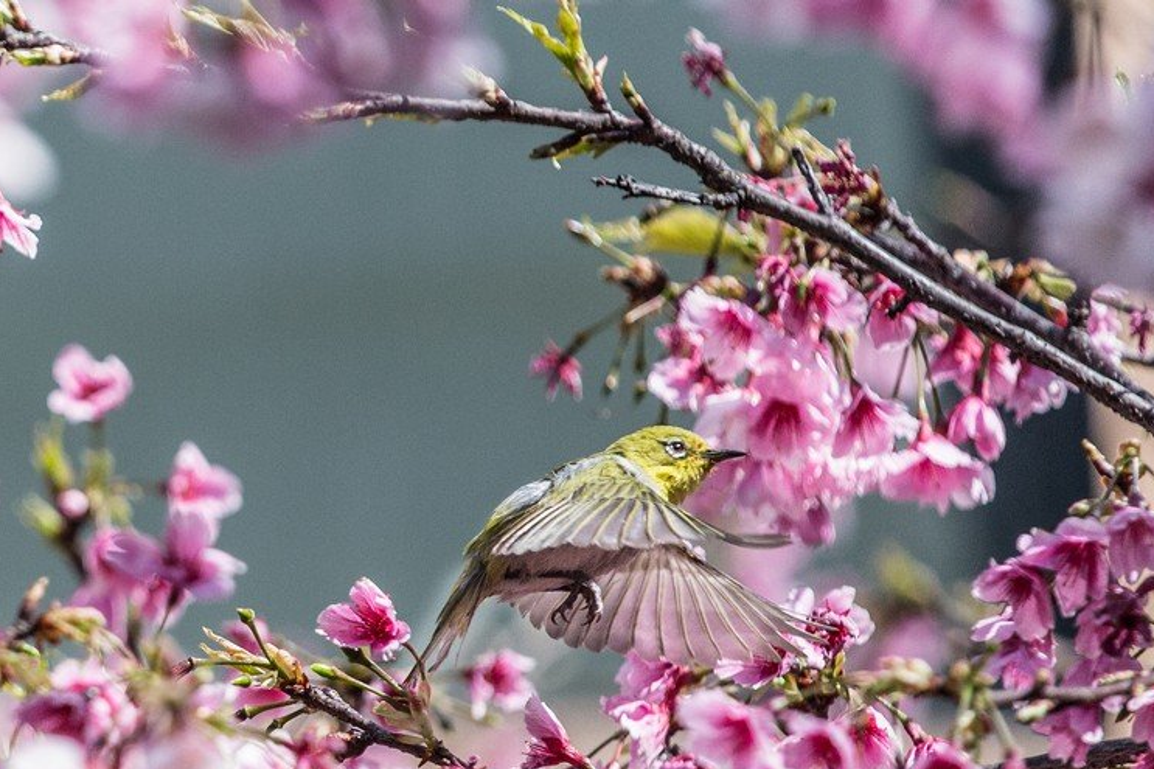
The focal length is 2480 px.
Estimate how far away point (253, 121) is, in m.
0.527
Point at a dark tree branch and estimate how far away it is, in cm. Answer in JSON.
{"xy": [875, 254], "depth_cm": 60.1}
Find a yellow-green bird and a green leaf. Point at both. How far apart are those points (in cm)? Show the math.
Yellow-green bird: at (618, 561), depth ~ 70.0 cm
Green leaf: at (682, 233), depth ~ 74.6 cm
Difference across the image ~ 10.0 cm
Depth difference = 74.6 - 70.0 = 4.6 cm
Total distance = sqrt(difference across the image**2 + depth difference**2) = sqrt(10.0**2 + 4.6**2) = 11.0 cm
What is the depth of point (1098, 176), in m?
0.493
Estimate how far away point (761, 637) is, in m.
0.623
